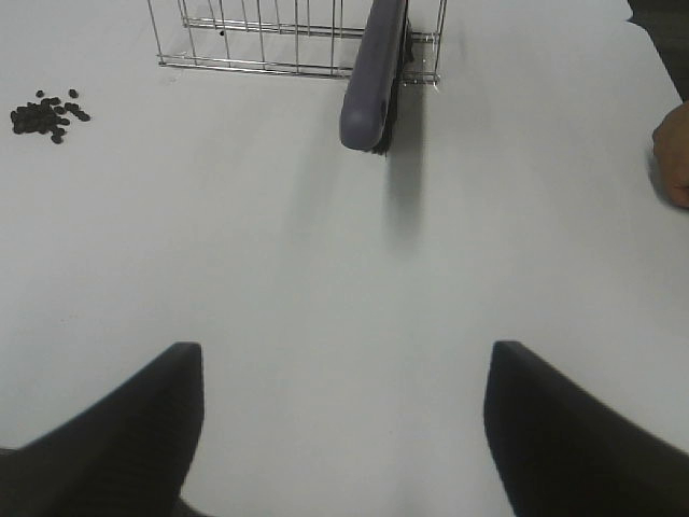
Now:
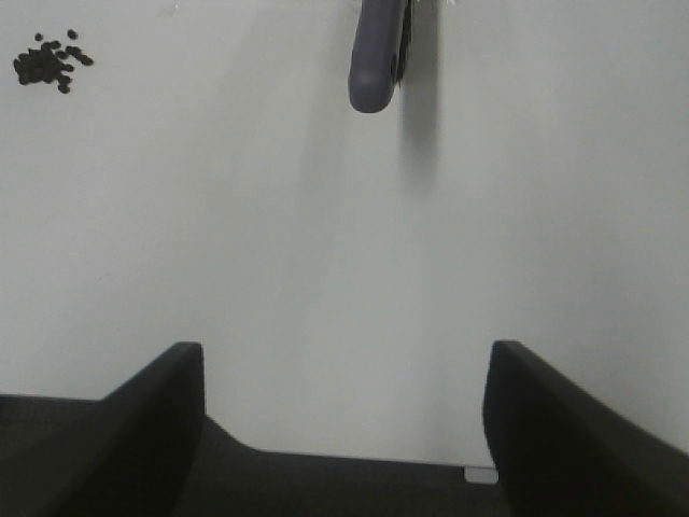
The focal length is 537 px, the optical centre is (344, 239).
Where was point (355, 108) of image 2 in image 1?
[346, 145]
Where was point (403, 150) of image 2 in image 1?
[388, 209]
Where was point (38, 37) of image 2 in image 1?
[39, 93]
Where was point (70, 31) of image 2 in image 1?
[71, 91]
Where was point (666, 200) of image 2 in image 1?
[646, 268]
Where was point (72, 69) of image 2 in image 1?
[68, 123]
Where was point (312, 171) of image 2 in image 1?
[297, 224]
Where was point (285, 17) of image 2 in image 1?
[280, 92]
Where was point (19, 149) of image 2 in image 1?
[2, 190]
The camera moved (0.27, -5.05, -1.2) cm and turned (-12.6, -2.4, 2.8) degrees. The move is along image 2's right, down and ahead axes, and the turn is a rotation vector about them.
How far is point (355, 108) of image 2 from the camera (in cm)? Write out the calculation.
Same point in image 1: (346, 145)
Lens distortion: small
Corrected for the turn = (346, 145) rotated by (12.6, 2.4, -2.8) degrees = (362, 16)
Parallax in y = 16 - 108 = -92 px
Pixels from centre = 16 - 239 = -223 px
Depth = (focal length × move down - pixels from centre × move ahead) / parallax = (537 × (-5.05) - (-223) × (-1.2)) / (-92) = (-2711.85 - 267.6) / (-92) = -2979.45 / (-92) = 32.4 cm
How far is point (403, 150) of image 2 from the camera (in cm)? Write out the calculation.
Same point in image 1: (388, 209)
Lens distortion: small
Corrected for the turn = (388, 209) rotated by (12.6, 2.4, -2.8) degrees = (408, 84)
Parallax in y = 84 - 150 = -66 px
Pixels from centre = 84 - 239 = -155 px
Depth = (focal length × move down - pixels from centre × move ahead) / parallax = (537 × (-5.05) - (-155) × (-1.2)) / (-66) = (-2711.85 - 186) / (-66) = -2897.85 / (-66) = 43.9 cm
